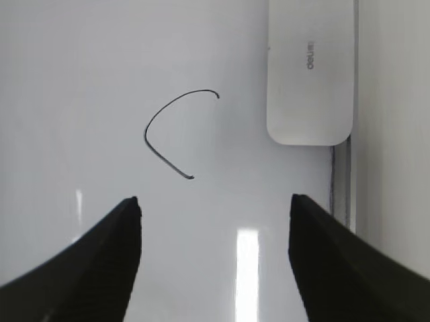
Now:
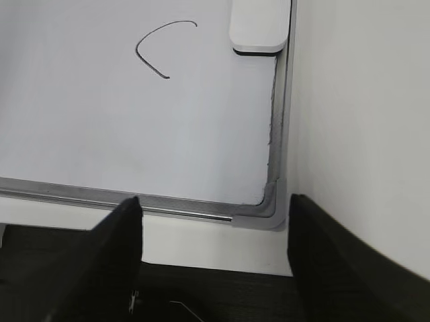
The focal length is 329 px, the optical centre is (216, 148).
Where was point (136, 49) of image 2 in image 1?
[145, 137]
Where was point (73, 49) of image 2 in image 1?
[69, 139]
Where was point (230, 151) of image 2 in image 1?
[280, 282]
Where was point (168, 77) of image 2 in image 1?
[193, 177]
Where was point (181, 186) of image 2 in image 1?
out of view
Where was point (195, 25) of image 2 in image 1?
[217, 96]
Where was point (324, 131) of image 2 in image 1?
[401, 247]
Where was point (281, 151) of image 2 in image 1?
hidden
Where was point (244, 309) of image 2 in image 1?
hidden
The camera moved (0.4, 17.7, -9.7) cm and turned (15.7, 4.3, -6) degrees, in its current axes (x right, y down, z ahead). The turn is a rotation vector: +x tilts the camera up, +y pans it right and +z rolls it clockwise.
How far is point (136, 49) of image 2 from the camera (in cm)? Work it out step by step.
In image 1: (145, 137)
Lens distortion: small
With the camera's turn undone = (145, 137) rotated by (-15.7, -4.3, 6) degrees = (113, 220)
Shift in y = 220 − 49 = 171 px
Pixels from centre = 220 − 148 = 72 px
Depth = (focal length × move down − pixels from centre × move ahead) ÷ shift = (329 × 17.7 − 72 × (-9.7)) ÷ 171 = (5823.3 − (-698.4)) ÷ 171 = 6521.7 ÷ 171 = 38.1 cm
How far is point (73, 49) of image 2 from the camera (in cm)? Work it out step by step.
In image 1: (69, 139)
Lens distortion: small
With the camera's turn undone = (69, 139) rotated by (-15.7, -4.3, 6) degrees = (31, 214)
Shift in y = 214 − 49 = 165 px
Pixels from centre = 214 − 148 = 66 px
Depth = (focal length × move down − pixels from centre × move ahead) ÷ shift = (329 × 17.7 − 66 × (-9.7)) ÷ 165 = (5823.3 − (-640.2)) ÷ 165 = 6463.5 ÷ 165 = 39.2 cm
